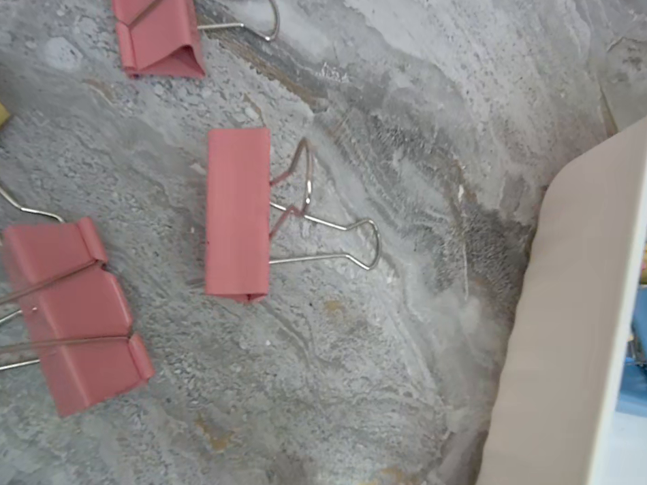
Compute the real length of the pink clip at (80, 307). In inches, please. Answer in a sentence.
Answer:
It's 1.9 inches long.
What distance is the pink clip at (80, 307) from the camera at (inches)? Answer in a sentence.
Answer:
Its depth is about 5.2 inches.
